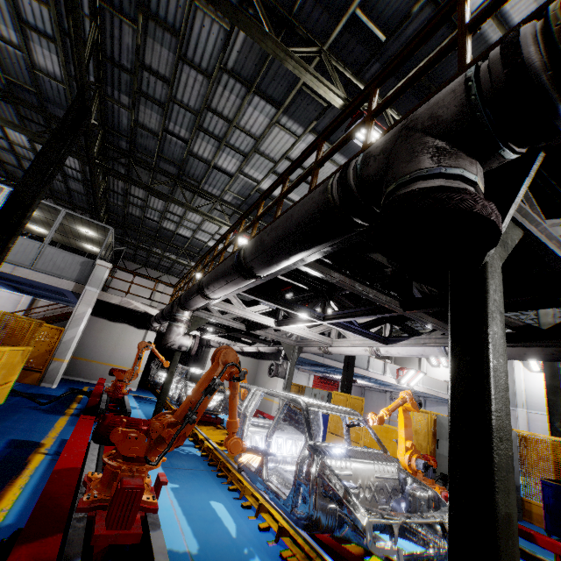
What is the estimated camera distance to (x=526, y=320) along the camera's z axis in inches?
709

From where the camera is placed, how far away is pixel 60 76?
8539 millimetres

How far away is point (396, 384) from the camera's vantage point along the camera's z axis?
20.8 m

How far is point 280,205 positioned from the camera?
187 inches

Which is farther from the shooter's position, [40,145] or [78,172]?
[78,172]

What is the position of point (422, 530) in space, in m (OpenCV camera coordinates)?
(1.75, 3.07, 3.44)

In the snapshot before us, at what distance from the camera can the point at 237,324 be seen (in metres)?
9.23

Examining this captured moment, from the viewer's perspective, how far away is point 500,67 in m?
1.19

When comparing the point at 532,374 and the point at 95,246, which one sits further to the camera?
the point at 532,374

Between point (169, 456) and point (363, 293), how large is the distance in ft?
18.9

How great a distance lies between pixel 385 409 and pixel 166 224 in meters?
15.0

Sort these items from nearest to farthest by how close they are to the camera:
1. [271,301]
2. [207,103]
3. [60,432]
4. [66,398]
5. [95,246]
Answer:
[271,301]
[60,432]
[207,103]
[66,398]
[95,246]

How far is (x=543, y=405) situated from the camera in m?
20.1

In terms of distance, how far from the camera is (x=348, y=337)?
8.02 m

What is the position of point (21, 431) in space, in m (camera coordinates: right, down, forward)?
(-5.30, 3.09, 5.73)

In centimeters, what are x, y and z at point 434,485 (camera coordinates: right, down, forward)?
(312, 416, 570)

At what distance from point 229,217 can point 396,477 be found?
40.5 feet

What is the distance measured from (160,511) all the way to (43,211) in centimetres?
1477

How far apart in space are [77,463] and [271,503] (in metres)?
2.83

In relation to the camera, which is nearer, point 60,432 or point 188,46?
point 60,432

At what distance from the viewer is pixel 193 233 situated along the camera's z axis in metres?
16.8

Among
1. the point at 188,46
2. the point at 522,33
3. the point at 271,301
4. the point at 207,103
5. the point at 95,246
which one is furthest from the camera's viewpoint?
the point at 95,246

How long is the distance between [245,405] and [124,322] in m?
13.1
